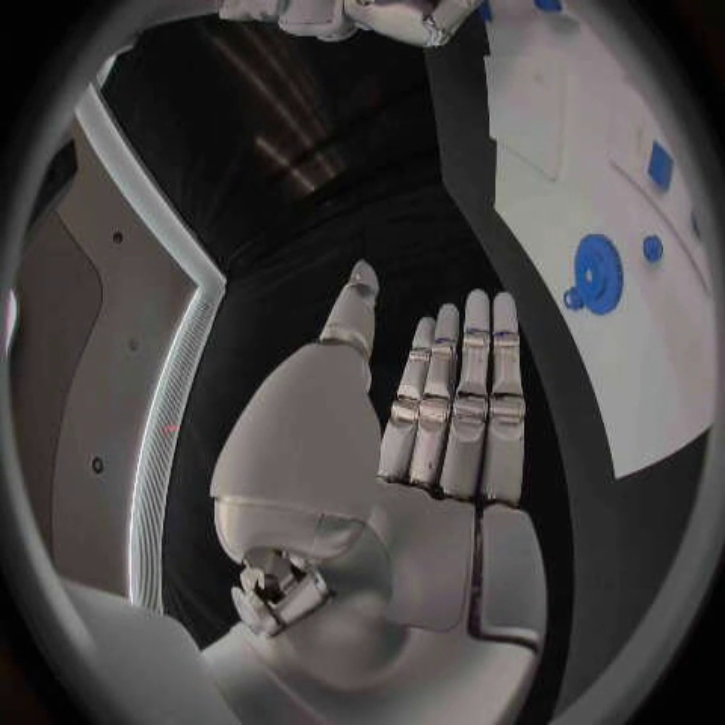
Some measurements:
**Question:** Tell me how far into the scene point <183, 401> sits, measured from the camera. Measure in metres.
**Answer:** 1.252 m

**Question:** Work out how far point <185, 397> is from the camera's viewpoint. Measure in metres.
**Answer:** 1.267 m

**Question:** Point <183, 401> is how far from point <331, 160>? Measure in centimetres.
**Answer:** 179.5 cm

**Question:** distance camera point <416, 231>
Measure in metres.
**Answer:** 1.064 m

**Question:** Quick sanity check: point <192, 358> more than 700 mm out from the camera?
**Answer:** yes

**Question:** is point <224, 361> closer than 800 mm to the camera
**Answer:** no

